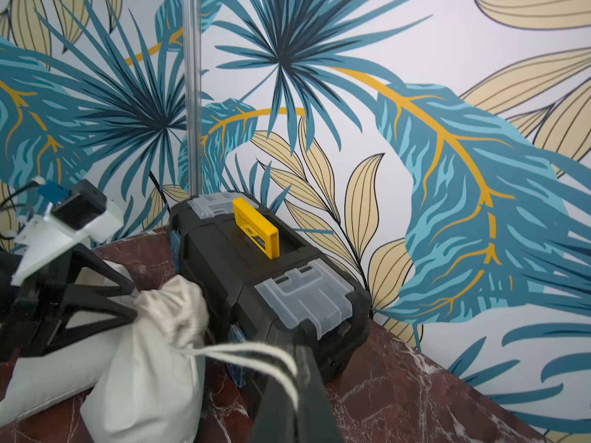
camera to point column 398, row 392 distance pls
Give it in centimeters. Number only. 45.2
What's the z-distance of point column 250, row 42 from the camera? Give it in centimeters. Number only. 59.4
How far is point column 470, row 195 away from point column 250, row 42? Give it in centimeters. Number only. 56.9
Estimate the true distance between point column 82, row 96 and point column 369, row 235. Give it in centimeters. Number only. 70.3
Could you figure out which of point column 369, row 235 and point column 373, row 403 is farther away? point column 369, row 235
